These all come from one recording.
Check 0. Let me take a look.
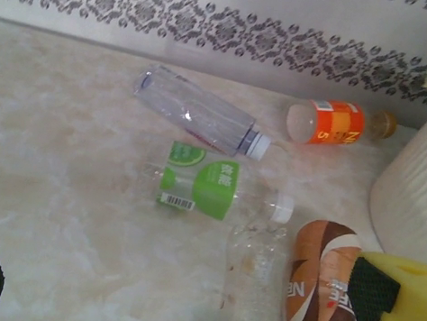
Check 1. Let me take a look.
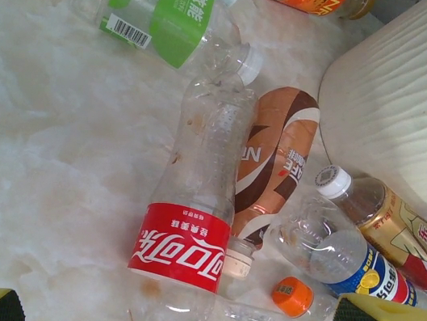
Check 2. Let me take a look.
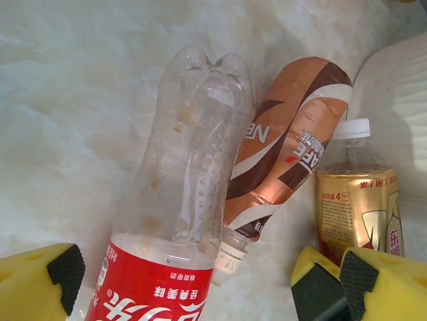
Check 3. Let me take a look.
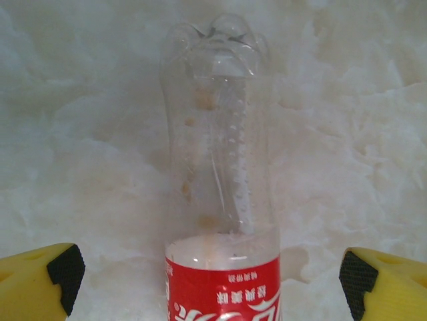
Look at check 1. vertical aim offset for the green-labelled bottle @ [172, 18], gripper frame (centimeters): up by 8
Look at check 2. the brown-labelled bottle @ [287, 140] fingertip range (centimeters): 11
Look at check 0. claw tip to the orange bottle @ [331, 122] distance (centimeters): 40
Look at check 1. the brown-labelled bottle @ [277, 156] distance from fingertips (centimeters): 19
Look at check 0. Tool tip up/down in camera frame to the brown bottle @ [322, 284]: down
